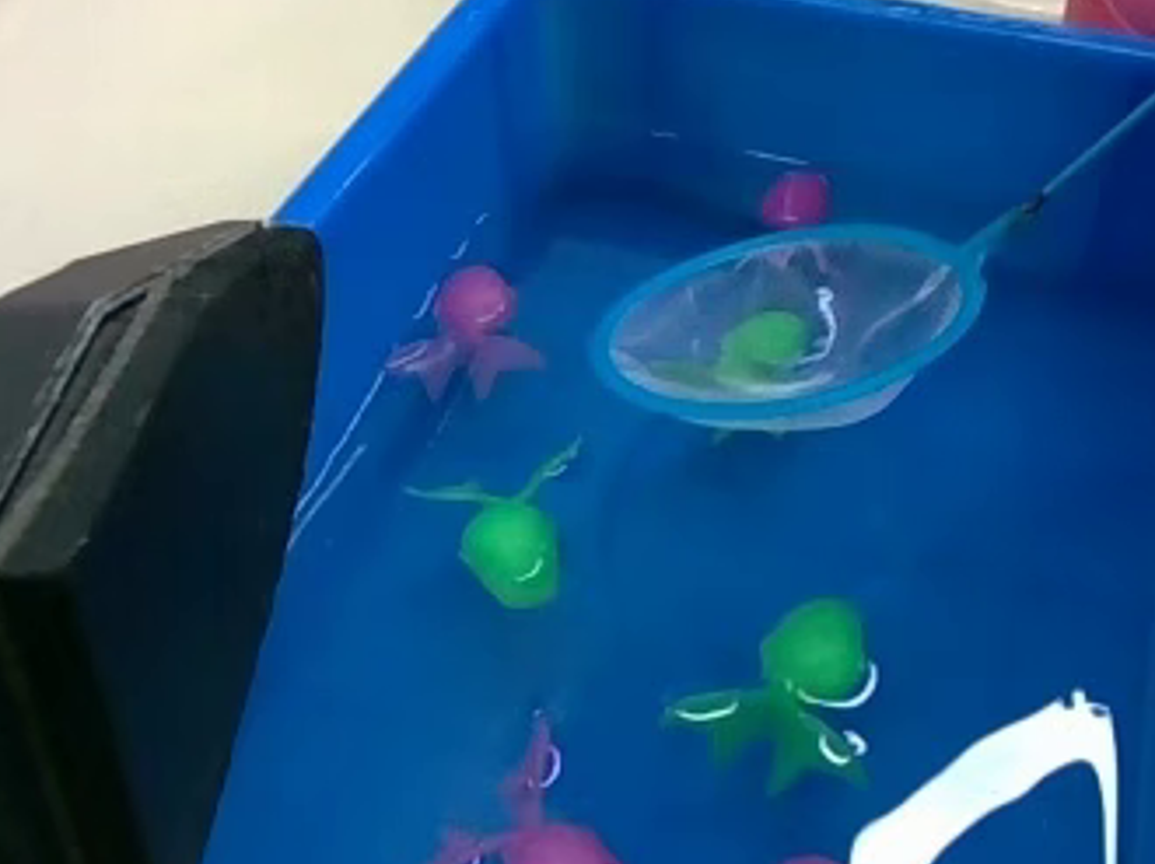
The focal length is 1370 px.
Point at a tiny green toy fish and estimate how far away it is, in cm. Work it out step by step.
Location: (820, 666)
Edge pixels: (761, 666), (852, 781)
Span in the image = √((852 - 761)² + (781 - 666)²) = 147 px
Real span ≈ 2.7 cm
Distance = focal length · real span / span in the image = 1370 · 2.7 / 147 = 25.2 cm
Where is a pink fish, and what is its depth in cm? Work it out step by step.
Location: (477, 306)
Edge pixels: (396, 373), (517, 309)
Span in the image = √((517 - 396)² + (373 - 309)²) = 137 px
Real span ≈ 3.4 cm
Distance = focal length · real span / span in the image = 1370 · 3.4 / 137 = 34.0 cm
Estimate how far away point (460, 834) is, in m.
0.238
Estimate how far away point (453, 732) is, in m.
0.253
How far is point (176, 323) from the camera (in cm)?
7.0
